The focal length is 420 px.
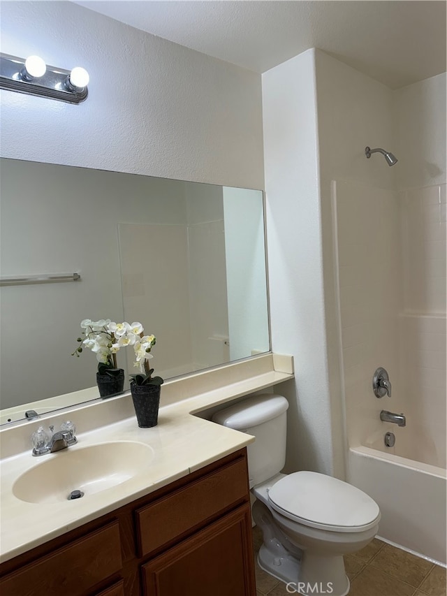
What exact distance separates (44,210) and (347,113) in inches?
62.8

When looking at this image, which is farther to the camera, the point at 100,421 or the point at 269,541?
the point at 269,541

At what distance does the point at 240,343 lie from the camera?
231 cm

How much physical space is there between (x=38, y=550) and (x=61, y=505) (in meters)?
0.12

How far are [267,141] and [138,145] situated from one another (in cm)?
79

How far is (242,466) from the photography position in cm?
149

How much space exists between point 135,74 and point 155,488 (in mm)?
1600

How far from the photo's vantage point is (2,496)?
46.4 inches

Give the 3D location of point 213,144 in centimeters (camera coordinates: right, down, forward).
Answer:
(-5, -75, 207)

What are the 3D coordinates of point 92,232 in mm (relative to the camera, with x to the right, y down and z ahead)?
(-537, -269, 1731)

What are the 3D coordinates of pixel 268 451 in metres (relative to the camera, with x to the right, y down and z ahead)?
(0.21, 0.71, 1.96)

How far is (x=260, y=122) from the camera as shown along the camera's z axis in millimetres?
2275

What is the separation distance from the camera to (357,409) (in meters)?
2.24

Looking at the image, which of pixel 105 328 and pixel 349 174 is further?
pixel 349 174

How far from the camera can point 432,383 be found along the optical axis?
2521 millimetres

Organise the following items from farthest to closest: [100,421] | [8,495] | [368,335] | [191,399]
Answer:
1. [368,335]
2. [191,399]
3. [100,421]
4. [8,495]

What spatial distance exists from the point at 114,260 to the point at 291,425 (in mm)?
1275

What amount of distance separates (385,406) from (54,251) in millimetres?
1984

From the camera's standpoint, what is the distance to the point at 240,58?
81.6 inches

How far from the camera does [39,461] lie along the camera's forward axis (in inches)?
53.9

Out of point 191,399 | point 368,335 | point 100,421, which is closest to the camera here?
point 100,421

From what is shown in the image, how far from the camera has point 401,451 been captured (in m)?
2.53
